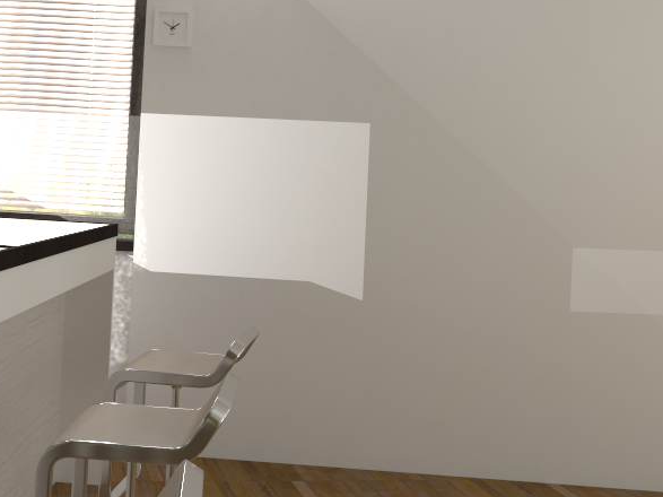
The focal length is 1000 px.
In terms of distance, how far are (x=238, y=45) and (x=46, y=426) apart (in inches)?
77.1

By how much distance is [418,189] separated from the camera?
4.78 meters

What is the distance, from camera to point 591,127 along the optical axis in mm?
4783

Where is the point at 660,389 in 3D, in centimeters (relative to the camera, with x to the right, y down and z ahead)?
(152, 65, 487)

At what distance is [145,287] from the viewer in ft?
15.7

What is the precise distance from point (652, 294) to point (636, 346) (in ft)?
0.83

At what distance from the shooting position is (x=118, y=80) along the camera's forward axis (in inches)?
197

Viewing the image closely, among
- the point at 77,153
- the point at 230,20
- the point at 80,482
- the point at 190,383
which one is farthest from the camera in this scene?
the point at 77,153

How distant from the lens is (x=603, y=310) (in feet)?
15.9

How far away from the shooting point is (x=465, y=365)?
4.85 meters

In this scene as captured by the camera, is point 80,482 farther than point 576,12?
No

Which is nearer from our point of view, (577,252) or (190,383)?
(190,383)

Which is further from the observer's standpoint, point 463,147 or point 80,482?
point 463,147

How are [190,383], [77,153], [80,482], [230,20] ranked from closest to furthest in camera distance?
1. [80,482]
2. [190,383]
3. [230,20]
4. [77,153]

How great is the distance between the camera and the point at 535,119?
15.7ft

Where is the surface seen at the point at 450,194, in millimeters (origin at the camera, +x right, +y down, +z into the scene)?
(555, -255, 4789)

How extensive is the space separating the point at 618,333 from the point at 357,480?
1.40 meters

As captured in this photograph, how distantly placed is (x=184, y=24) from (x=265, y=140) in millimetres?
675

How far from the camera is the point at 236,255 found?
188 inches

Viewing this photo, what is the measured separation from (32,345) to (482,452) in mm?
2245

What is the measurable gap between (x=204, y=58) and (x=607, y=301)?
87.0 inches

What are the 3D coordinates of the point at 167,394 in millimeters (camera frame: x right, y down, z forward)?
(-792, 707, 4822)

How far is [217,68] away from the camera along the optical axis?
186 inches
